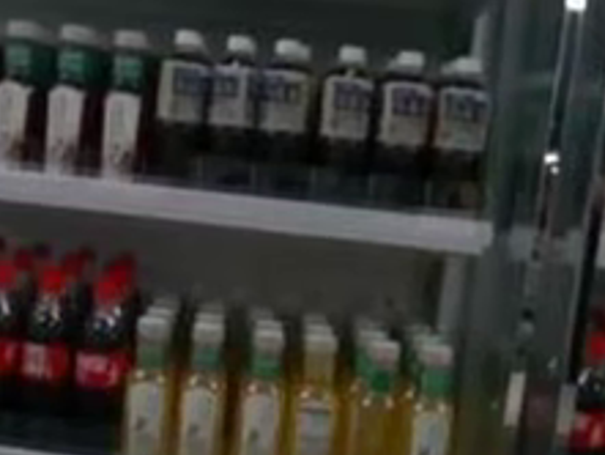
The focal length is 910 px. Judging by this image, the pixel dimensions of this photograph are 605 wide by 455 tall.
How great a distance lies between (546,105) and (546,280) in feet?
0.654

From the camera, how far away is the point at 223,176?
117.5cm

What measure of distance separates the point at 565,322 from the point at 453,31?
1.710ft

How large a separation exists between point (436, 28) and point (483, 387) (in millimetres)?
562

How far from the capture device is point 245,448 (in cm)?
113.8

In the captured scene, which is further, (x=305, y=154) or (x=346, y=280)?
(x=346, y=280)

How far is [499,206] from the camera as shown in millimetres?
1161

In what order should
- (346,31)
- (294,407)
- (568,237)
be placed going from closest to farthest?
(568,237) → (294,407) → (346,31)

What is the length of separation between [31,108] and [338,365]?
1.723ft

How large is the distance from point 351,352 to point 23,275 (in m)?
0.450

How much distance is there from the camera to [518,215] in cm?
109.8

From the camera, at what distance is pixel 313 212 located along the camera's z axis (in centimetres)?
114.3

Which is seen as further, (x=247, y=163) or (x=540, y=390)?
(x=247, y=163)

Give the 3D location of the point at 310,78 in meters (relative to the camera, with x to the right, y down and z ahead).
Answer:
(0.005, -0.186, 1.185)

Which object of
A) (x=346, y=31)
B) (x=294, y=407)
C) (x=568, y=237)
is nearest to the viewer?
(x=568, y=237)

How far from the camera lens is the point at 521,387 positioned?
1052mm

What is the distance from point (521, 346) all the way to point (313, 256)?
0.486 meters

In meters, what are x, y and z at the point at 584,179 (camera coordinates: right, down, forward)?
(0.295, -0.048, 1.037)

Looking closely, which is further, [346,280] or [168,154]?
[346,280]

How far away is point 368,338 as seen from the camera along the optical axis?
1209 mm

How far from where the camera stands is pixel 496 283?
3.745ft

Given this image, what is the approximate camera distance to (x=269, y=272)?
1467mm

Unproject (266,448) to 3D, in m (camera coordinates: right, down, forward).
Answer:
(-0.047, 0.280, 1.139)
